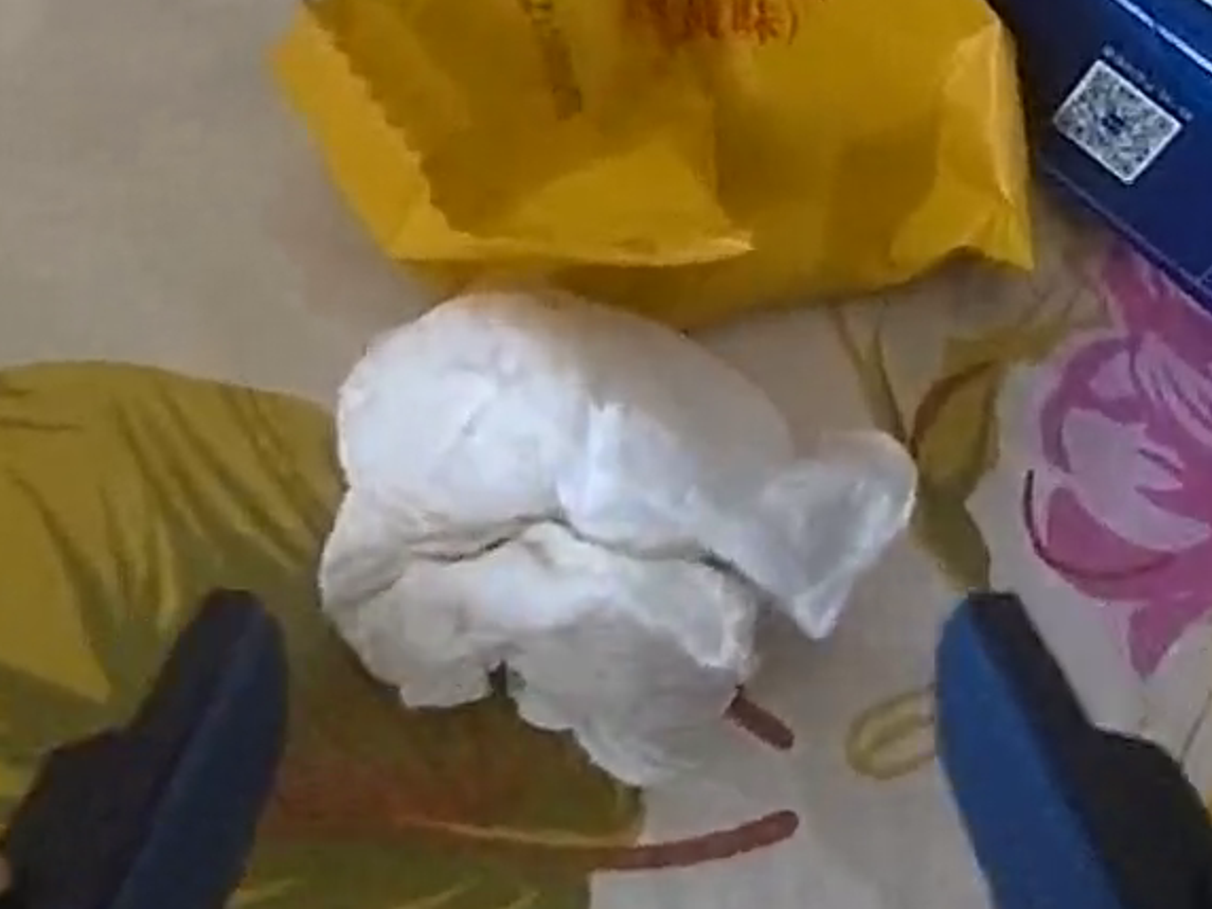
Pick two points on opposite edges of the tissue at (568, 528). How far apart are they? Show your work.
True size ≈ 5.3 cm
Edge pixels: (335, 442), (834, 627)
Size in pixels = sqrt((834 - 335)^2 + (627 - 442)^2) = 532 px
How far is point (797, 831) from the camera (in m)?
0.135
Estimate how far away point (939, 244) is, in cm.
17.0
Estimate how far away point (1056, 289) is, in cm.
18.8
